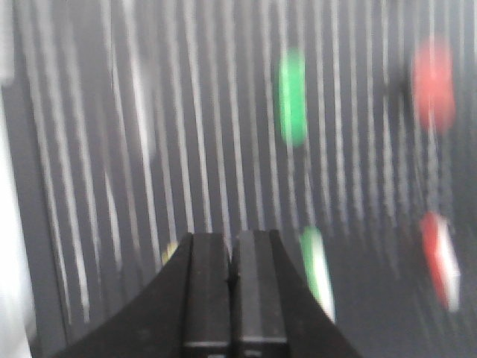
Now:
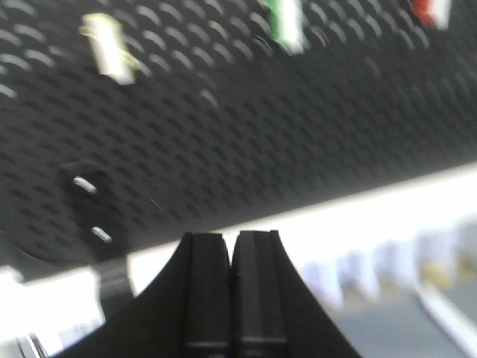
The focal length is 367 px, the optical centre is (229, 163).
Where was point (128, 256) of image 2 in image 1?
out of view
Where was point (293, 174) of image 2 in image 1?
out of view
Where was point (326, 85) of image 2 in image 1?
[364, 341]
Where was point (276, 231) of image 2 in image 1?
on the gripper
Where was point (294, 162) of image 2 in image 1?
out of view
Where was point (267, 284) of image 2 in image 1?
on the gripper
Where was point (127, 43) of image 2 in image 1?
hidden
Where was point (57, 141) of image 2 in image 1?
out of view
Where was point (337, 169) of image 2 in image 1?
out of view
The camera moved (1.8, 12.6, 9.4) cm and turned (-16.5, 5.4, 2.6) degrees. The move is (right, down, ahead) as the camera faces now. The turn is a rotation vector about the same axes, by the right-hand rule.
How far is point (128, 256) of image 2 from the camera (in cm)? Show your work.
Same point in image 1: out of view, so can't triangulate
Depth by eye ≈ 33.1 cm
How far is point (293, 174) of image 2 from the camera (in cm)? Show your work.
Same point in image 1: out of view, so can't triangulate
Depth by eye ≈ 34.7 cm
